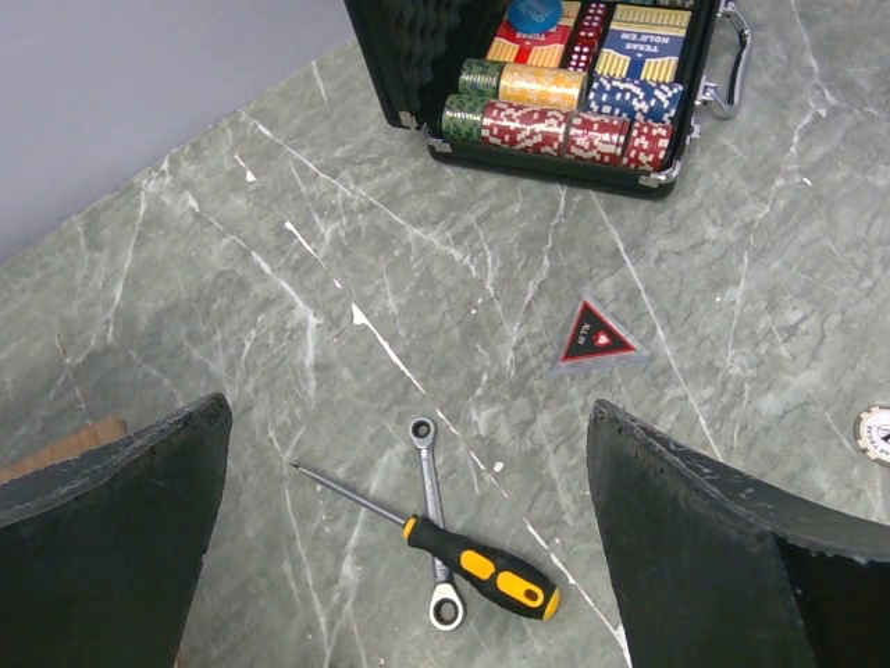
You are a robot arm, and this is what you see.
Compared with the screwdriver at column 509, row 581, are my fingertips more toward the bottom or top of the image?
top
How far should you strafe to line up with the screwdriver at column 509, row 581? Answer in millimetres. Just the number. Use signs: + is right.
51
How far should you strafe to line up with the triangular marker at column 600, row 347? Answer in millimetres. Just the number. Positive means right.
125
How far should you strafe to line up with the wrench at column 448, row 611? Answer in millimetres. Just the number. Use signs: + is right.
16
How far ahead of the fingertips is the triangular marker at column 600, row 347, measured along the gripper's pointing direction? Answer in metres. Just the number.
0.189
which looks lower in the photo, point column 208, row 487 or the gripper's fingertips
point column 208, row 487
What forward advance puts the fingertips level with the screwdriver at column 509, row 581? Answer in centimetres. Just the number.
3.1
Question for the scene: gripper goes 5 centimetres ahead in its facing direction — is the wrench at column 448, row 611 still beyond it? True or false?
false
